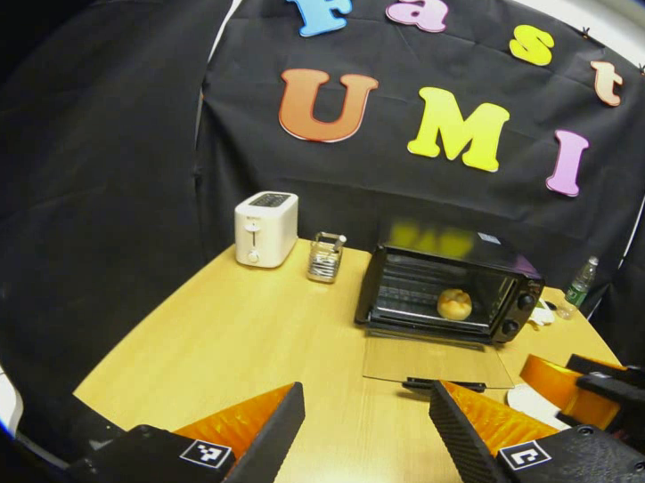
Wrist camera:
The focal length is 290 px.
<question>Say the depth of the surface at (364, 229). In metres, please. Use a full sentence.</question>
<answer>The depth of the surface at (364, 229) is 0.888m.</answer>
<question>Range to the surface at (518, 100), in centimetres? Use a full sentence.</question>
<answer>Relative to the camera, the surface at (518, 100) sits at a depth of 69.2cm.</answer>
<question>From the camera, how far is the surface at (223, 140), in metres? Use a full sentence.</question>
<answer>Looking through the camera, the surface at (223, 140) is about 0.843m away.</answer>
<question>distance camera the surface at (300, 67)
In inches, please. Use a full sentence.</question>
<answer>From the lens, the surface at (300, 67) is about 30.1in away.</answer>
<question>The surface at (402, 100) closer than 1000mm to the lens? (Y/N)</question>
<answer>Y</answer>
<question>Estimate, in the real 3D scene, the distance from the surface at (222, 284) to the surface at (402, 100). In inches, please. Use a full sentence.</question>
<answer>The straight-line distance between the surface at (222, 284) and the surface at (402, 100) is 30.5in.</answer>
